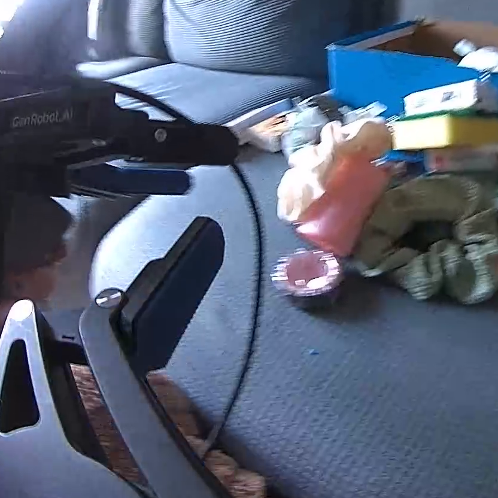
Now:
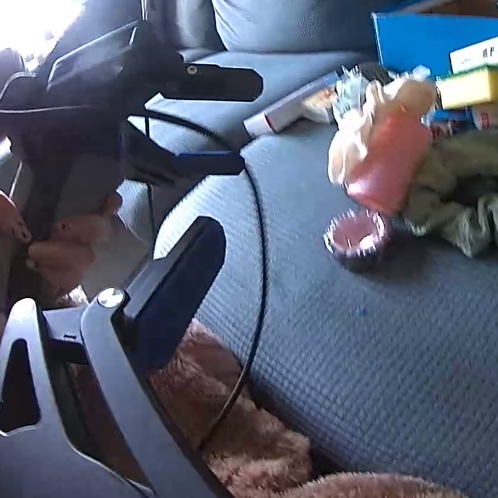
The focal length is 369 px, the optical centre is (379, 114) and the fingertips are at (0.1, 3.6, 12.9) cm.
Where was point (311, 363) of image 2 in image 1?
[263, 402]
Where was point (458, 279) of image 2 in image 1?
[410, 323]
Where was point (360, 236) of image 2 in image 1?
[311, 276]
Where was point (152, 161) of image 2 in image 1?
[94, 185]
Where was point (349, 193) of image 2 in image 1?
[300, 232]
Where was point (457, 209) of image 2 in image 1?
[410, 253]
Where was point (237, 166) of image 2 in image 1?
[184, 186]
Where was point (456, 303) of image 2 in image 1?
[409, 345]
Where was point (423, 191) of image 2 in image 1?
[376, 235]
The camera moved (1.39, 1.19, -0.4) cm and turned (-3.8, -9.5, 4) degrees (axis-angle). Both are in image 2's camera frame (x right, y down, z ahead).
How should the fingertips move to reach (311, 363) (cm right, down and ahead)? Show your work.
Match in image 1: (263, 402)
Lens distortion: too large to triangulate
Estimated depth ≈ 18.7 cm
Right of the camera ≈ -4.2 cm
Down from the camera ≈ 15.4 cm
From the fingertips = (right, down, depth) - fingertips = (-4.2, 15.4, 18.7) - (0.1, 3.6, 12.9) = (-4.3, 11.8, 5.8) cm
Would closing now pinch that exact spot? no
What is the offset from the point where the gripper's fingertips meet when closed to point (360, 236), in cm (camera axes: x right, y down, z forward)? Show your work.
Match in image 1: (311, 276)
Lens distortion: too large to triangulate
Estimated depth ≈ 26.1 cm
Right of the camera ≈ -1.5 cm
Down from the camera ≈ 9.0 cm
From the fingertips = (right, down, depth) - fingertips = (-1.5, 9.0, 26.1) - (0.1, 3.6, 12.9) = (-1.6, 5.4, 13.2) cm
Would closing now pinch that exact spot? no
